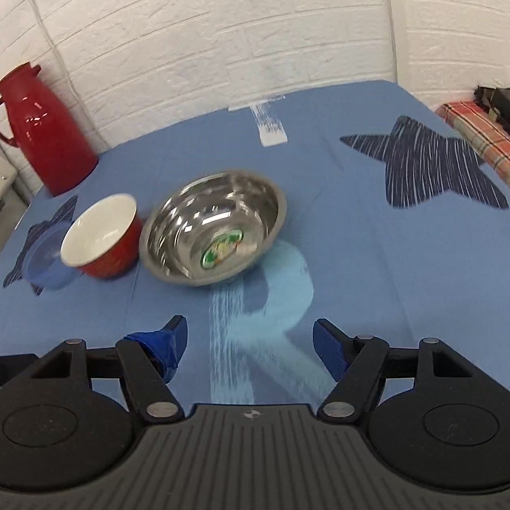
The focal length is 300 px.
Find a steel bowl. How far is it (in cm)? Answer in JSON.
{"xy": [213, 231], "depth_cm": 32.3}
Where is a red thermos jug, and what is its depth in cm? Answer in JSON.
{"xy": [39, 127], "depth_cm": 45.3}
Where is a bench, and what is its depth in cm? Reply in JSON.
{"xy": [353, 180], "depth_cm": 33.4}
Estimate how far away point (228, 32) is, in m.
0.461
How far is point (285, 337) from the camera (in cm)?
23.3
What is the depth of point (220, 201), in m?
0.316
